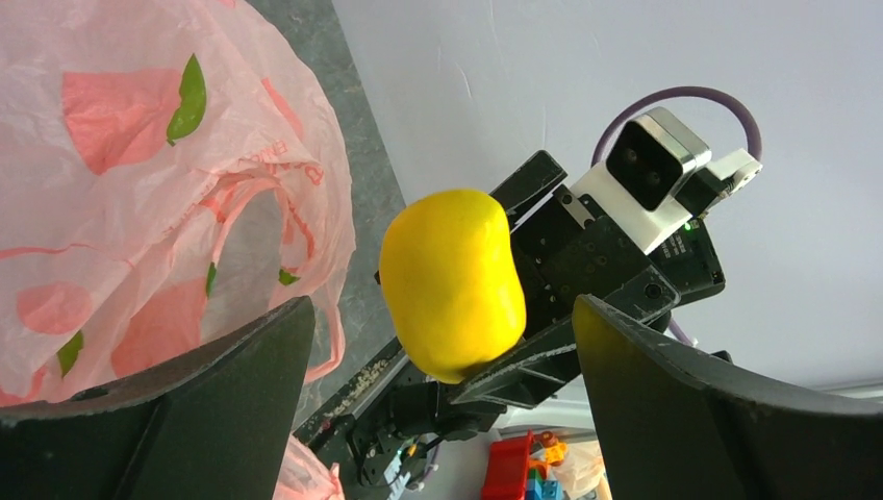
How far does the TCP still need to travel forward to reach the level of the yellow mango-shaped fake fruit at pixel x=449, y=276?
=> 0.024 m
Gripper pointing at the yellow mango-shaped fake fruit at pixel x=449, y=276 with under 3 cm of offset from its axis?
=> yes
